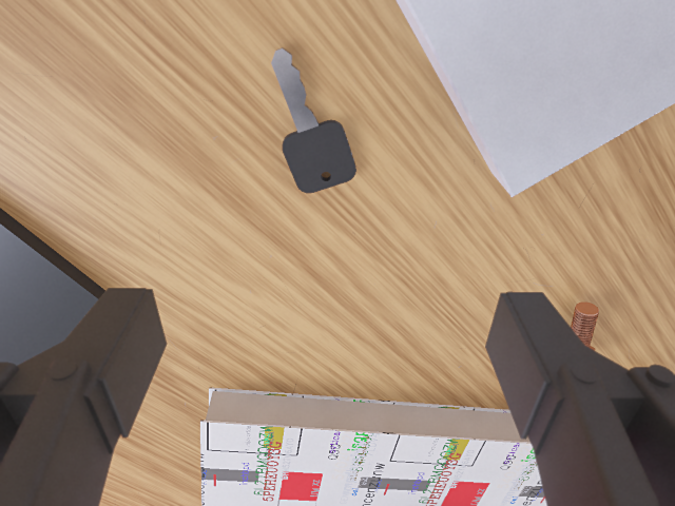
Query: Compute the depth of the book at (361, 453) in camera coordinates.
Result: About 0.239 m
Query: Find the real distance, not the image one, between the point at (33, 129) and the point at (139, 201).
Result: About 0.043 m
Query: Check whether the distance from the camera to the tile at (37, 293) exceeds 0.09 m.
Result: Yes
Query: Q: distance between the key at (311, 136) and the book at (361, 453)?
Result: About 0.169 m
Query: How far is it from the tile at (37, 293) over to the point at (10, 330)?
Result: About 0.028 m
Query: What's the camera's distance to the point at (139, 201)?
Result: About 0.178 m
Query: Give the depth of the point at (33, 129) relative to the camera.
Result: About 0.162 m
